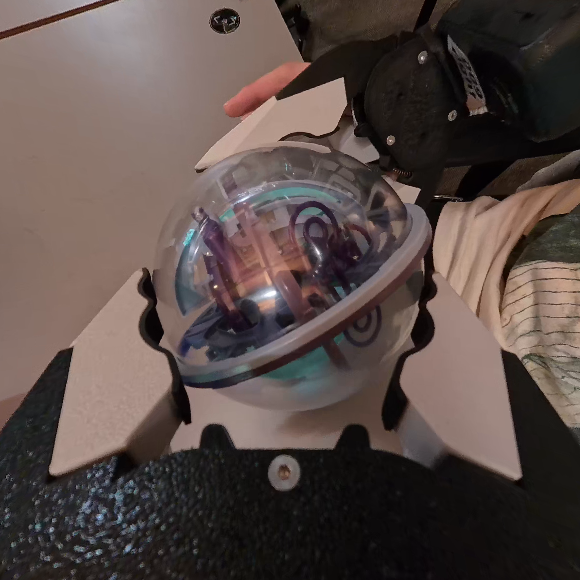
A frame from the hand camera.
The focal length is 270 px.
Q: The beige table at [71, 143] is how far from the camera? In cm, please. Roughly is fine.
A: Estimated at 28 cm.
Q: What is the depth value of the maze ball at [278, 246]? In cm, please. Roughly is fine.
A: Roughly 11 cm from the viewpoint.
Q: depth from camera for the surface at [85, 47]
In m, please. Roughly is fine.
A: It's about 0.30 m away.
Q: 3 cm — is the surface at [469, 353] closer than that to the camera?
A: No.
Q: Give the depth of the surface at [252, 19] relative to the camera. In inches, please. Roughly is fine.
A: It's roughly 12 in from the lens.
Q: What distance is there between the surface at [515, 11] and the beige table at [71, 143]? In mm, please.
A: Close to 372 mm.
